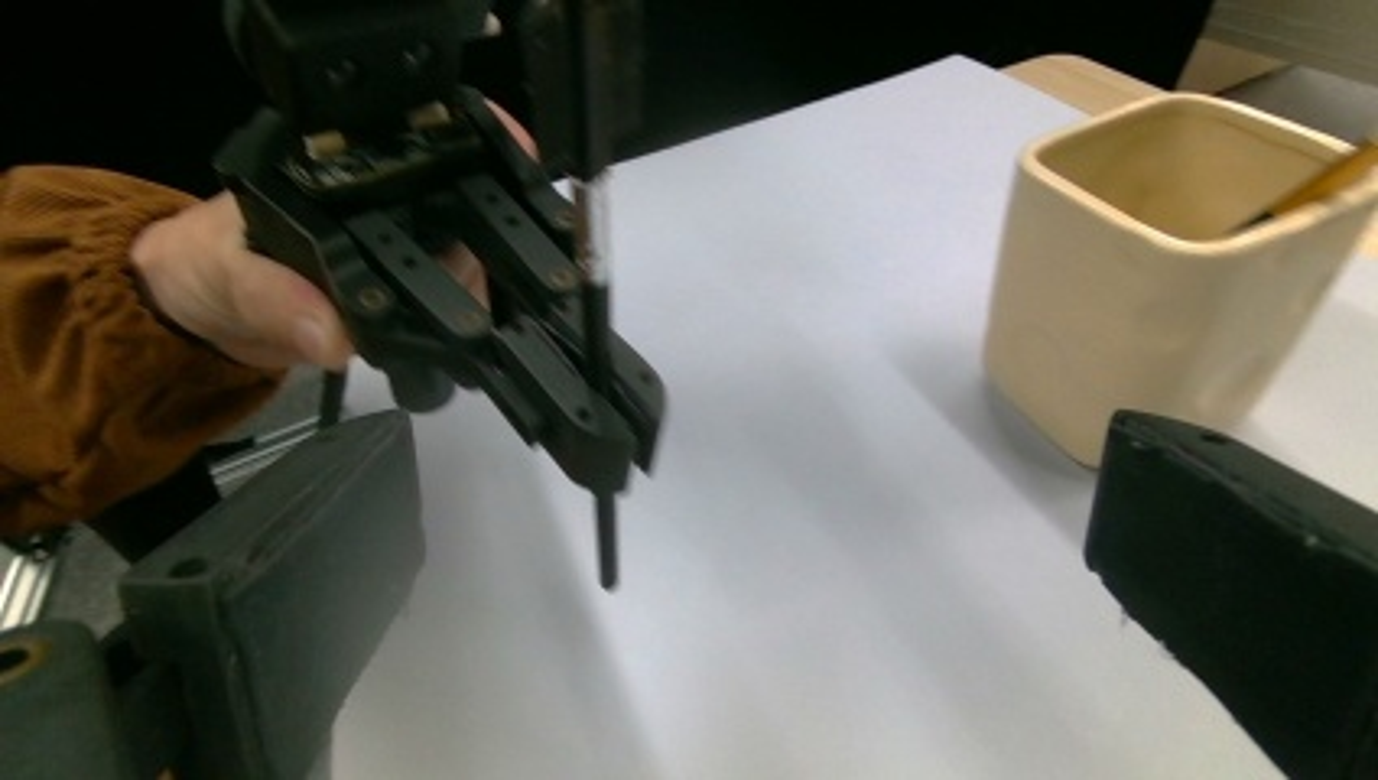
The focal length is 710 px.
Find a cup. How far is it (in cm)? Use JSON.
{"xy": [1155, 297], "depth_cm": 21.2}
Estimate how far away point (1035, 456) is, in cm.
29.0
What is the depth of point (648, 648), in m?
0.259
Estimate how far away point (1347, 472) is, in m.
0.261
